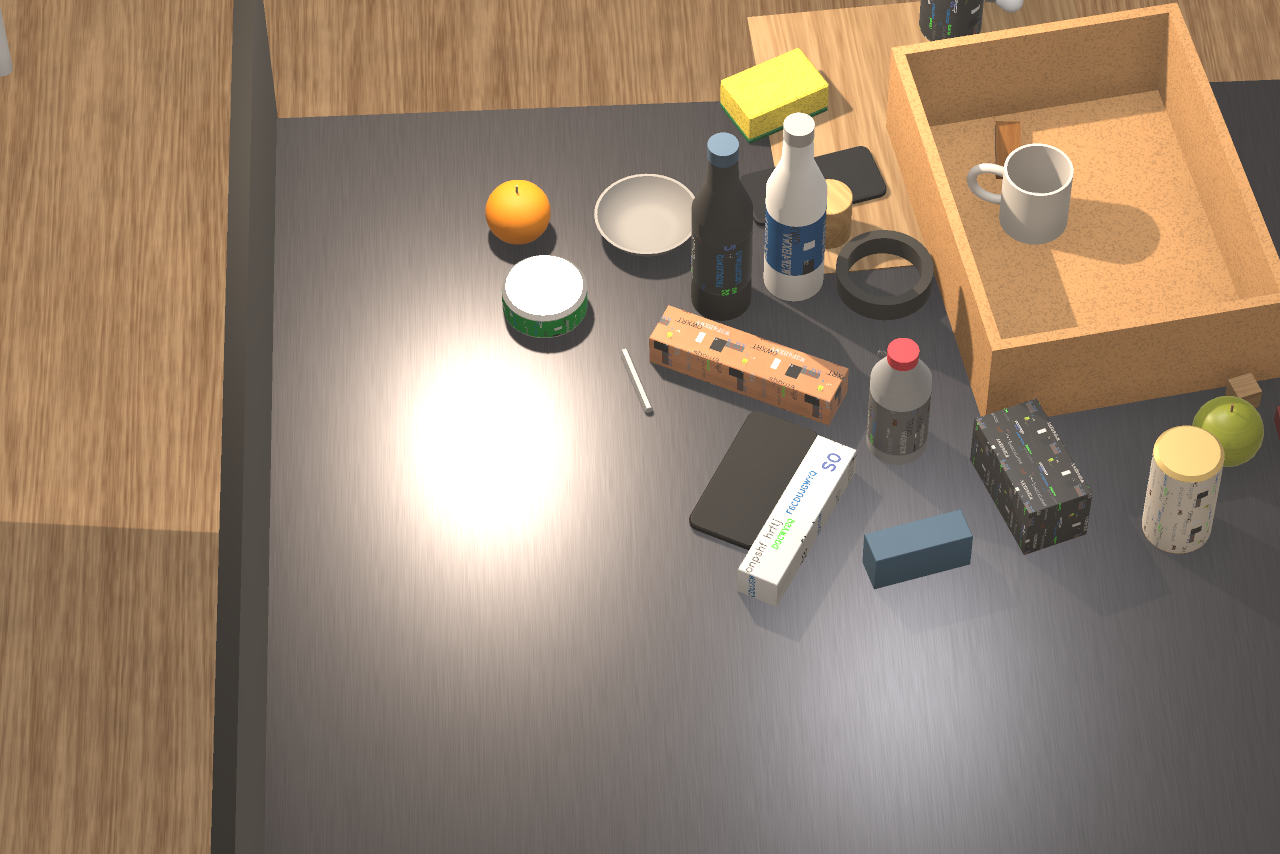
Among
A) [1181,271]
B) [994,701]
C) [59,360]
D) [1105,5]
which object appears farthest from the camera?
[1105,5]

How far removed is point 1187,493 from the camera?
11.739ft

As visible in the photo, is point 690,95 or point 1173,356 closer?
point 1173,356

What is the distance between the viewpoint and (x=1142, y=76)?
157.08 inches

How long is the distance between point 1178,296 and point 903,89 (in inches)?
13.55

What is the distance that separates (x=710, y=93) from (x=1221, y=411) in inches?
59.28

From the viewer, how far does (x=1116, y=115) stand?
13.094ft

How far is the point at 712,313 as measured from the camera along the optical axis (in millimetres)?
3829

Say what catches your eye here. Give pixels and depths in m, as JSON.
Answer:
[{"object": "phone", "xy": [751, 479], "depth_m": 3.706}]

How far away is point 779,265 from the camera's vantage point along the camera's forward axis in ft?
12.501

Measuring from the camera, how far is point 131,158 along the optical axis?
4.992 meters

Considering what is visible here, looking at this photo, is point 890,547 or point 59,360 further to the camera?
point 59,360

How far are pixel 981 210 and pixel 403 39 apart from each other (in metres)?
1.402

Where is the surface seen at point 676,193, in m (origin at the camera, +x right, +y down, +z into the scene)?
(0.037, -0.237, 3.913)

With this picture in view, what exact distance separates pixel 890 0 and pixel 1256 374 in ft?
4.910

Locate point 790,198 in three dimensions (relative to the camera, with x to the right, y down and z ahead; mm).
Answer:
(146, -221, 3732)

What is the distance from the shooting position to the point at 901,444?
12.138ft

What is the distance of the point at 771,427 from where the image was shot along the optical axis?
147.41 inches
